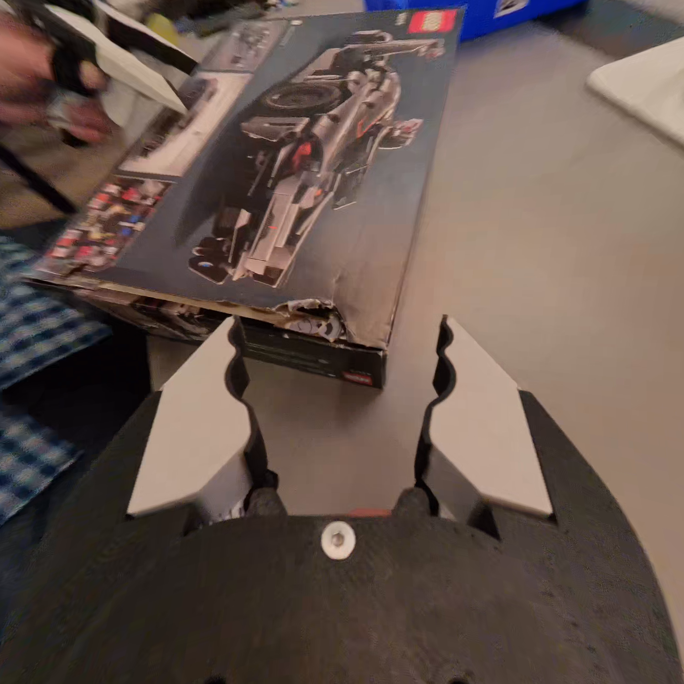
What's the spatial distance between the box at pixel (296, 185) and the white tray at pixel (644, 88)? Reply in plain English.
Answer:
About 0.390m, straight-line.
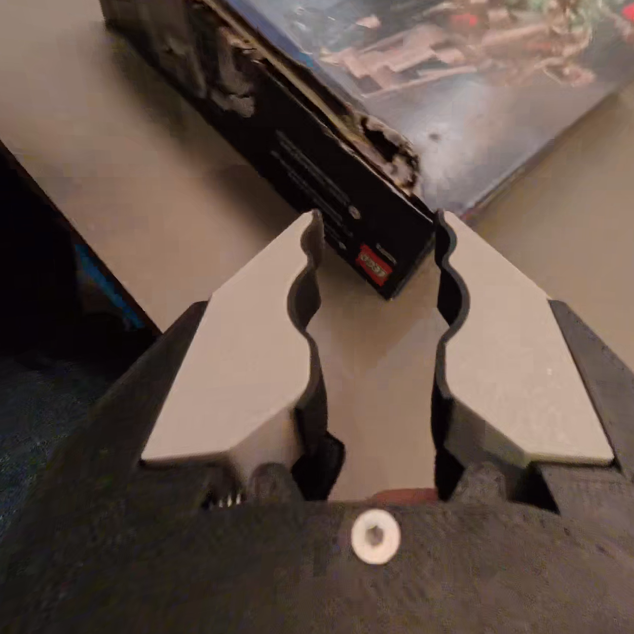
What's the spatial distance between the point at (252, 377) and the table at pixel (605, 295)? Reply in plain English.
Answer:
About 0.255m, straight-line.
